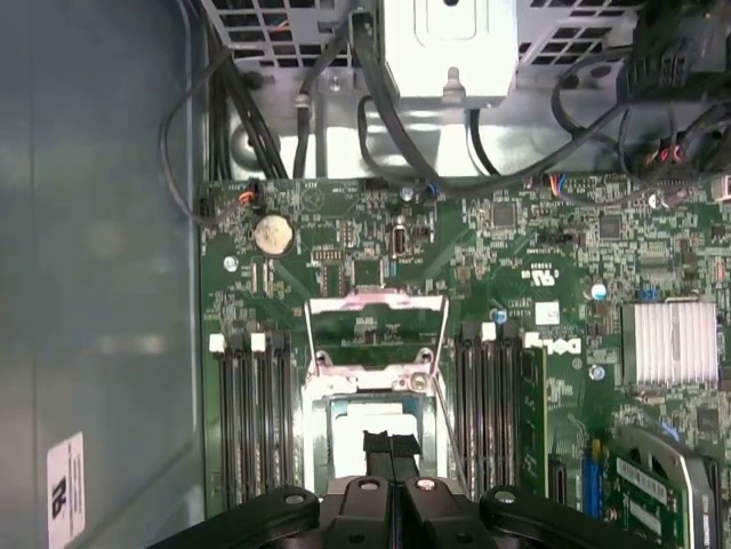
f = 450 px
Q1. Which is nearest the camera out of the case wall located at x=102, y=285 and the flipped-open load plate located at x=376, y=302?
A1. Pretty sure it's the case wall.

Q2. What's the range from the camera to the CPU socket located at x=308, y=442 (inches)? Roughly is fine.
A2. Around 9 inches.

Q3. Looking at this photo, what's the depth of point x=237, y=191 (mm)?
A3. Somewhere near 243 millimetres.

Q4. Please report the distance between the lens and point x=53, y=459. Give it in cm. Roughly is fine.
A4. Approximately 13 centimetres.

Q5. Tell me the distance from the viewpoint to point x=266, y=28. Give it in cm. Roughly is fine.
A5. 21 centimetres, roughly.

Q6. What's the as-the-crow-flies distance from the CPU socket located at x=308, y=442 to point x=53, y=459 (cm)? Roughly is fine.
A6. ~13 centimetres

